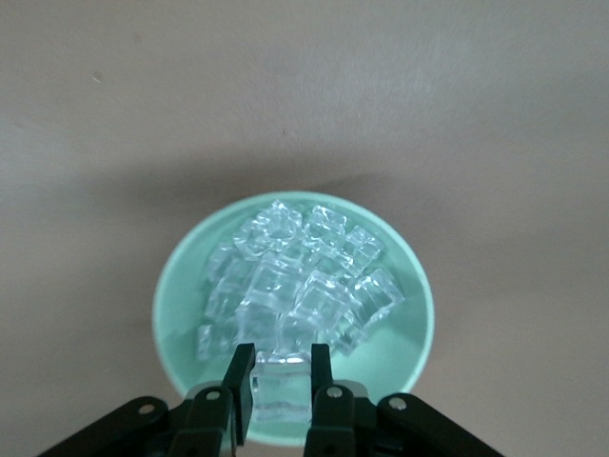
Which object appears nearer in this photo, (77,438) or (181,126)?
(77,438)

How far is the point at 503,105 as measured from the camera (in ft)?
0.65

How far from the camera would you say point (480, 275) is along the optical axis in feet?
0.72

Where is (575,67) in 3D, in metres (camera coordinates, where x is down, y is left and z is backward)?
(-0.086, -0.141, -0.192)

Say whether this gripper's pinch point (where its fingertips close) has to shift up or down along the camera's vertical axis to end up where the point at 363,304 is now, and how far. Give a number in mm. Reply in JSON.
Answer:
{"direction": "up", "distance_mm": 21}

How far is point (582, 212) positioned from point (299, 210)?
166 mm

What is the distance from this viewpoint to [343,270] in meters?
0.19

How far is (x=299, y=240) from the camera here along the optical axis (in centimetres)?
18.7

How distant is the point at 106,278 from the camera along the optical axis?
0.727ft

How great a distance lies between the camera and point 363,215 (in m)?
0.17

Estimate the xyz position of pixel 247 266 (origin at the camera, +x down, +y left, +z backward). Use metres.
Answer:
(0.019, 0.030, -0.190)

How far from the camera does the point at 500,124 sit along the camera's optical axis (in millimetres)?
199

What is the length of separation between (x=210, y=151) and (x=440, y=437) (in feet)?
0.56

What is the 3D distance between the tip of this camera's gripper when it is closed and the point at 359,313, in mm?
50

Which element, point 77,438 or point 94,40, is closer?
point 77,438

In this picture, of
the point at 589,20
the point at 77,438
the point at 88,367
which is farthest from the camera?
the point at 88,367

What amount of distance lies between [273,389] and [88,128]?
16.8cm

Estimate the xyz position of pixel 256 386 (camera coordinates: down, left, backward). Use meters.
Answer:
(0.063, 0.020, -0.147)

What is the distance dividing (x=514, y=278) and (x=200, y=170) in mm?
196

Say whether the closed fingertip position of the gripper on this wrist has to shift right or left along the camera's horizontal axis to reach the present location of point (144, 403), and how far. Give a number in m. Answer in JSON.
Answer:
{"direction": "left", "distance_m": 0.038}

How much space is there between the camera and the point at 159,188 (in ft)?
0.68

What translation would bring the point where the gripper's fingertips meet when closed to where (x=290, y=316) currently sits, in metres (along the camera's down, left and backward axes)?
(-0.016, -0.003, -0.023)

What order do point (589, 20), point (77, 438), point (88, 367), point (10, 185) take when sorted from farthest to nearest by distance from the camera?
point (88, 367)
point (10, 185)
point (589, 20)
point (77, 438)

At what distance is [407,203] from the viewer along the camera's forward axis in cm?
21.0

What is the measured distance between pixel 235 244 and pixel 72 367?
15.0 cm
